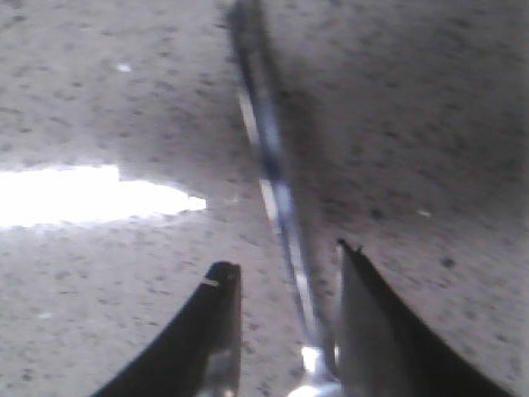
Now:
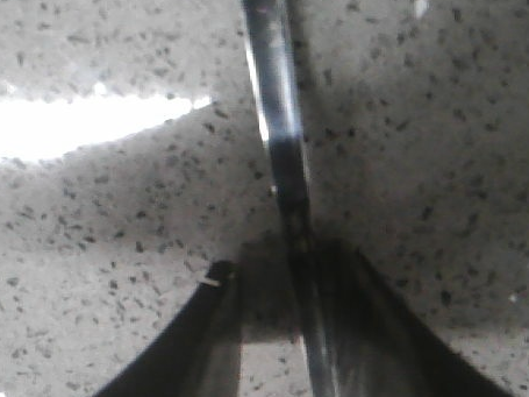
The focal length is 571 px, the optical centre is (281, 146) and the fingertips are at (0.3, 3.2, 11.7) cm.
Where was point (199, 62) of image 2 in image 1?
[190, 46]
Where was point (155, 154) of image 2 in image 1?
[163, 113]
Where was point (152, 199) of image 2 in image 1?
[162, 148]
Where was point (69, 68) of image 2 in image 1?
[100, 54]
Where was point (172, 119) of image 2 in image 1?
[173, 88]
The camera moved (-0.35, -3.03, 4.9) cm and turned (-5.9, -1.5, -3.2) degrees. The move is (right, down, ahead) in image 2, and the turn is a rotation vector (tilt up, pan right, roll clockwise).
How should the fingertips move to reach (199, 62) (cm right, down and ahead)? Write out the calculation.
Same point in image 1: (190, 46)
Lens distortion: small
Corrected for the turn = (190, 46) rotated by (5.9, 1.5, 3.2) degrees = (211, -20)
Disparity in y = -20 − 62 = -82 px
Pixels from centre = -20 − 146 = -166 px
Depth = (focal length × move down − pixels from centre × move ahead) / disparity = (571 × (-3.03) − (-166) × 4.9) / (-82) = (-1730.13 − (-813.4)) / (-82) = -916.73 / (-82) = 11.2 cm
Right of the camera = (x − centre x) × depth / focal length = (199 − 281) × 11.2 / 571 = -1.6 cm
Down from the camera = (y − centre y) × depth / focal length = (62 − 146) × 11.2 / 571 = -1.6 cm
From the fingertips = (right, down, depth) − fingertips = (-1.6, -1.6, 11.2) − (0.3, 3.2, 11.7) = (-1.9, -4.8, -0.5) cm
Between the fingers? no
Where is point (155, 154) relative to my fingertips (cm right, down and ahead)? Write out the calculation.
Same point in image 1: (163, 113)
Lens distortion: small
Corrected for the turn = (163, 113) rotated by (5.9, 1.5, 3.2) degrees = (181, 48)
Disparity in y = 48 − 154 = -106 px
Pixels from centre = 48 − 146 = -98 px
Depth = (focal length × move down − pixels from centre × move ahead) / disparity = (571 × (-3.03) − (-98) × 4.9) / (-106) = (-1730.13 − (-480.2)) / (-106) = -1249.93 / (-106) = 11.8 cm
Right of the camera = (x − centre x) × depth / focal length = (155 − 281) × 11.8 / 571 = -2.6 cm
Down from the camera = (y − centre y) × depth / focal length = (154 − 146) × 11.8 / 571 = 0.2 cm
From the fingertips = (right, down, depth) − fingertips = (-2.6, 0.2, 11.8) − (0.3, 3.2, 11.7) = (-2.9, -3.0, 0.1) cm
Between the fingers? no
